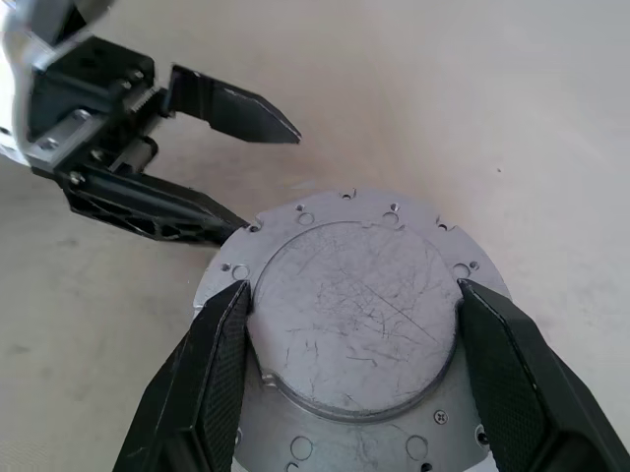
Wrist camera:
In this image, the depth of the lid at column 348, row 316 is roughly 96 mm.
Between pixel column 557, row 365 and pixel column 306, row 359, the more distant from the lens is pixel column 306, row 359.
In this image, the depth of pixel column 402, row 419 is roughly 85 mm.
Pixel column 443, row 333 has a depth from the camera of 93 mm.
The range from the camera to pixel column 298, row 382 is 88 mm.
